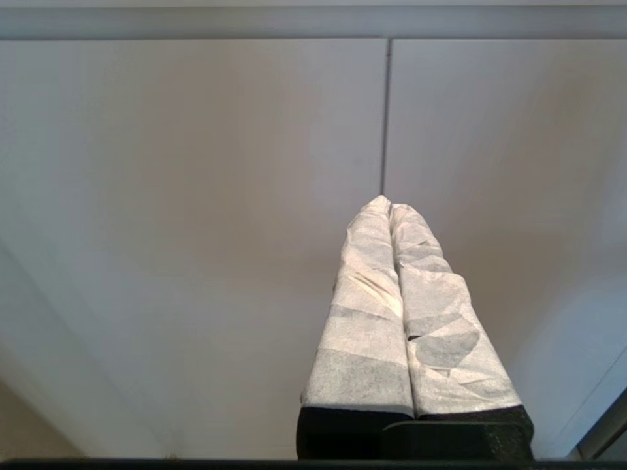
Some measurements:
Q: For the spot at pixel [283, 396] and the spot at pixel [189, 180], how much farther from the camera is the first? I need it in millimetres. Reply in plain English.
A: The spot at pixel [283, 396] sits deeper in the scene than the spot at pixel [189, 180], by 355 mm.
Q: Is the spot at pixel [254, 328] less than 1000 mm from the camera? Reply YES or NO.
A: YES.
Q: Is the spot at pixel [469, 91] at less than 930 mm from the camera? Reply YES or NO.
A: YES.
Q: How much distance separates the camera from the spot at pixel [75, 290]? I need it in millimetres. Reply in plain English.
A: The spot at pixel [75, 290] is at a depth of 631 mm.
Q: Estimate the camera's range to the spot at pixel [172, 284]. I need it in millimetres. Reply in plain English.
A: Measured from the camera, the spot at pixel [172, 284] is 619 mm away.
